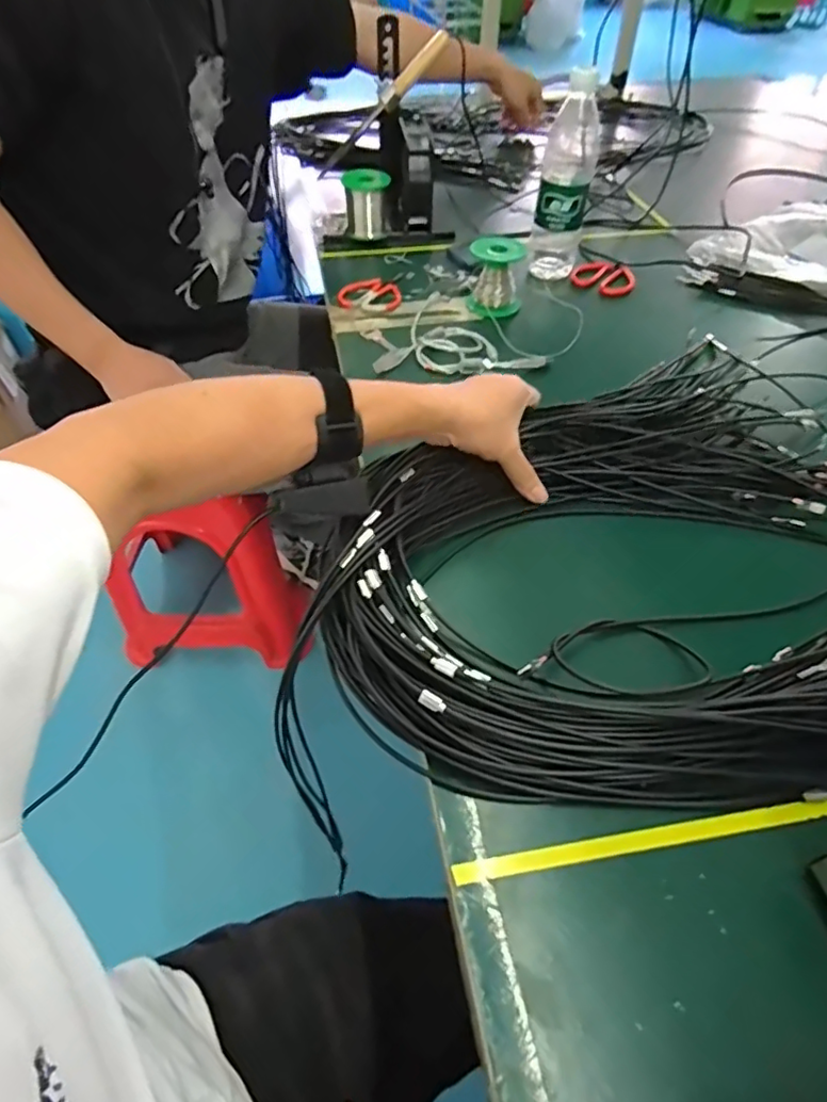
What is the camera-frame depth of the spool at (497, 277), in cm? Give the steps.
Edge pixels: (497, 236), (497, 319)
Physical span across the line of sight: about 10.4 cm
Span in pixels = 319 - 236 = 83 px
Focal length: about 600 px
Distance = focal length * physical span / span in pixels = 600 * 10.4 / 83 = 75.2 cm
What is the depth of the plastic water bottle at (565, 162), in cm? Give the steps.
Edge pixels: (588, 69), (545, 281)
Physical span across the line of sight: about 28.1 cm
Span in pixels = sqrt((588 - 545)^2 + (281 - 69)^2) = 216 px
Distance = focal length * physical span / span in pixels = 600 * 28.1 / 216 = 78.1 cm
